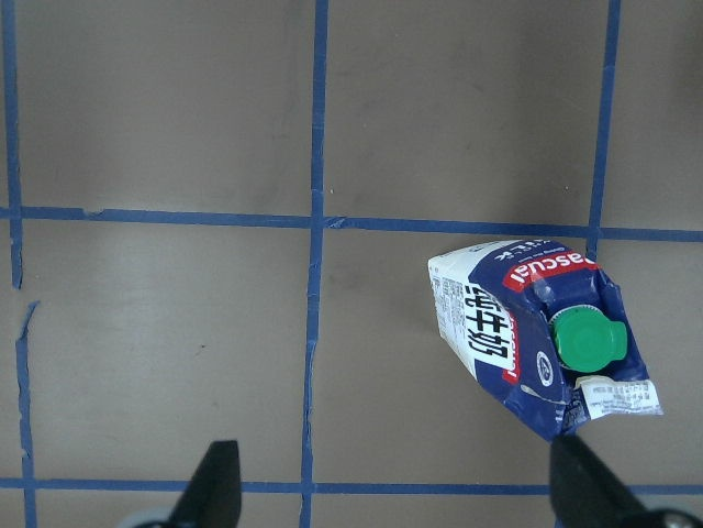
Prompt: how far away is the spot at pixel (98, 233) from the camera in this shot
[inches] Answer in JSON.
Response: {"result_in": 16.5}

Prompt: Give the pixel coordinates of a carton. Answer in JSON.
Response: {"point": [539, 330]}

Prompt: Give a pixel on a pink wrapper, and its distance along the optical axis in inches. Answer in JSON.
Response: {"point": null, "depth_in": null}

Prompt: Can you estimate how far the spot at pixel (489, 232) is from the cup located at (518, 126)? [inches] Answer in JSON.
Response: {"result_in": null}

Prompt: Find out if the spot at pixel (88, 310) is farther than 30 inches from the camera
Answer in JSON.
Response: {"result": false}

